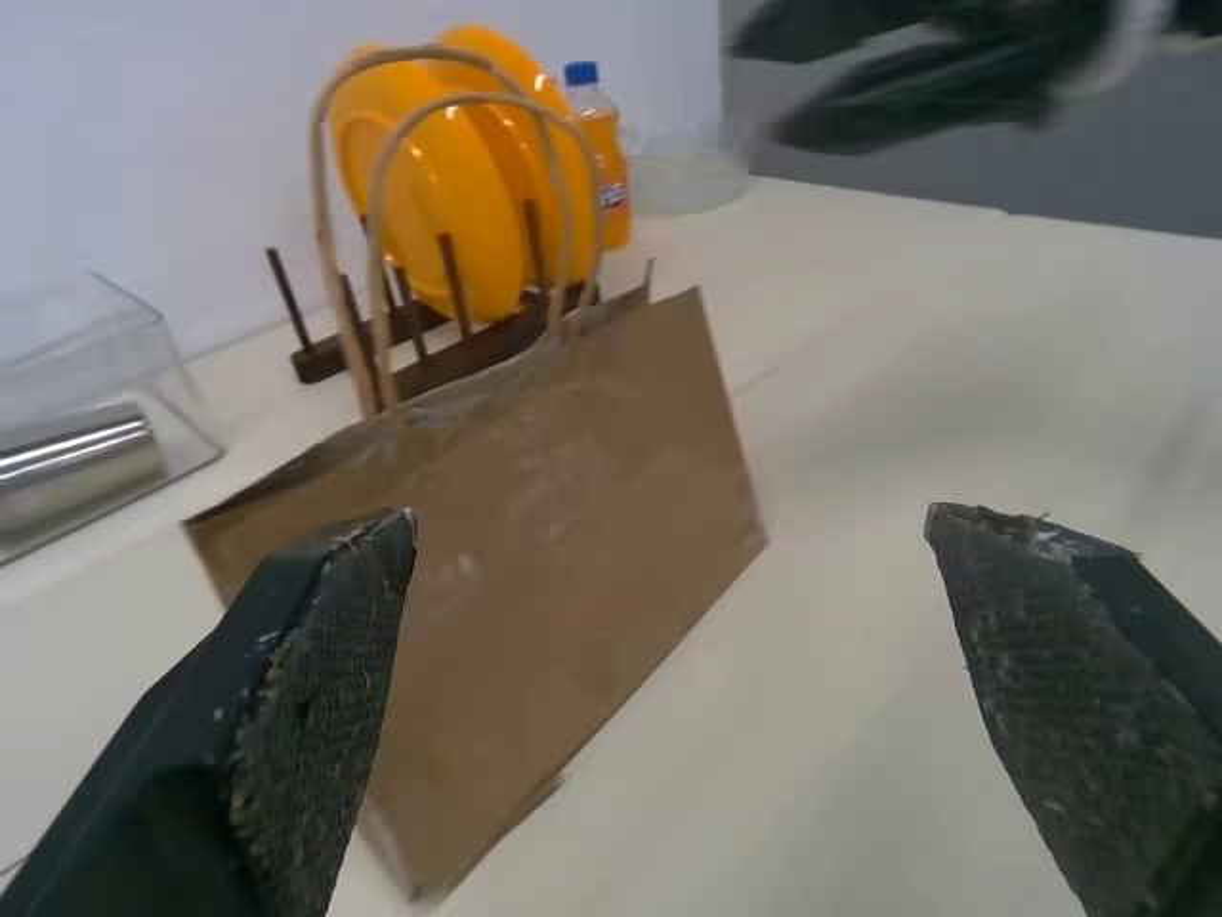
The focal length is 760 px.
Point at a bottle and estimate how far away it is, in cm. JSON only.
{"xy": [596, 113], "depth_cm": 61.7}
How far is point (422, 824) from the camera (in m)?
0.228
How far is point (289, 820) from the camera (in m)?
0.064
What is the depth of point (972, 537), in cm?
9.1
